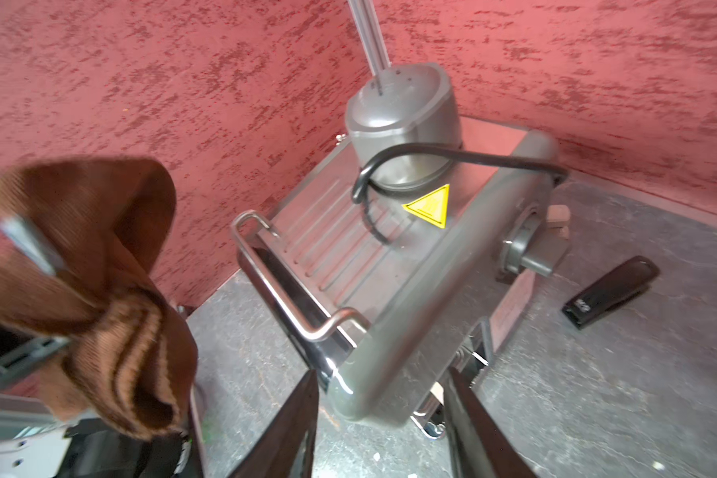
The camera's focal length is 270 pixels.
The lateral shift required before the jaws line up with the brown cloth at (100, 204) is one hundred forty-eight millimetres left.
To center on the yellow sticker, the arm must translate right.
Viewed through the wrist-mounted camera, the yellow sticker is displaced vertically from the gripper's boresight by twenty-six millimetres up.
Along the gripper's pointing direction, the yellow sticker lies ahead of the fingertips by ninety-six millimetres.
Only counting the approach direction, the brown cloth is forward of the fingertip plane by seventy millimetres.
